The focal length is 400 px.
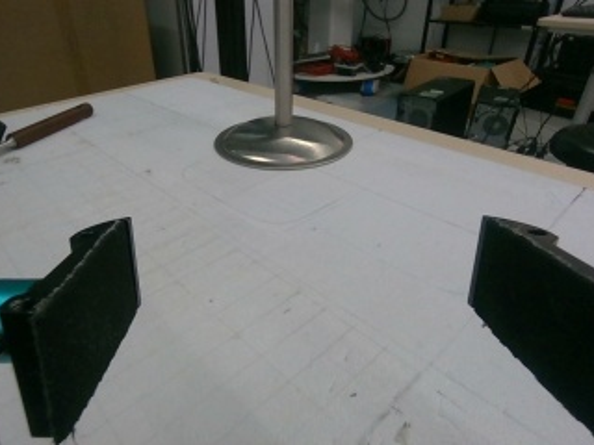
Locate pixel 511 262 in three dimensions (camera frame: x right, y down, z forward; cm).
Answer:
(4.6, 0.9, 9.1)

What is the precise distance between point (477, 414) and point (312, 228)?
156 mm

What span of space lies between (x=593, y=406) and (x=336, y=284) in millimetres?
176

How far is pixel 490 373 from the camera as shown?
19.5cm

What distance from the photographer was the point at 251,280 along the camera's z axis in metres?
0.245

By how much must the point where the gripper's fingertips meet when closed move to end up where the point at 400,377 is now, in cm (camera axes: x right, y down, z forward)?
(4.9, 6.5, 7.9)

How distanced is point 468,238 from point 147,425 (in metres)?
0.232

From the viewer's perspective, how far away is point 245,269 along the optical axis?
25.4 cm

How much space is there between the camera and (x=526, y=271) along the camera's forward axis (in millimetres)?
87

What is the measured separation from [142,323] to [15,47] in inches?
67.52

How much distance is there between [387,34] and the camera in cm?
321.5

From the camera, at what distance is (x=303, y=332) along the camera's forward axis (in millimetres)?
212

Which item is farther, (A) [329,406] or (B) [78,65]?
(B) [78,65]

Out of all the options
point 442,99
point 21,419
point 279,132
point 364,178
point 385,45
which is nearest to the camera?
point 21,419

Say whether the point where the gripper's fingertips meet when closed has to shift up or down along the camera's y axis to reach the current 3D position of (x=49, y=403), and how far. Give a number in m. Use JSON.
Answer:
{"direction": "down", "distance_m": 0.021}

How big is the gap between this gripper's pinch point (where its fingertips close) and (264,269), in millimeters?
146

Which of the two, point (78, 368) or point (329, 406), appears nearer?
point (78, 368)

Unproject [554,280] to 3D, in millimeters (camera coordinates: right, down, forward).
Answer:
(47, 11, 79)

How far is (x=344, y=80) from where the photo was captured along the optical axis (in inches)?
110.18

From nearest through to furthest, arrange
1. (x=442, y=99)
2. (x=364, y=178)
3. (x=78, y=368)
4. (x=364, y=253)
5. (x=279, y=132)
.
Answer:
(x=78, y=368)
(x=364, y=253)
(x=364, y=178)
(x=279, y=132)
(x=442, y=99)

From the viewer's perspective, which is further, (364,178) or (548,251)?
(364,178)

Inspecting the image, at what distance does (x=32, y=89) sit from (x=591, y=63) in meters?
2.797

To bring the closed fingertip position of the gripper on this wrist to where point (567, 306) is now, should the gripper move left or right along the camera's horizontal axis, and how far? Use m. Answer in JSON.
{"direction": "right", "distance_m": 0.049}

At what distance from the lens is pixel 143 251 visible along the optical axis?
268 millimetres

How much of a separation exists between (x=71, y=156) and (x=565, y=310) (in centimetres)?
44.0

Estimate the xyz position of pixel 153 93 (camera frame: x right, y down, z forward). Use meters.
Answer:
(-0.224, -0.201, 0.610)

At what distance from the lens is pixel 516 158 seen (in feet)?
1.376
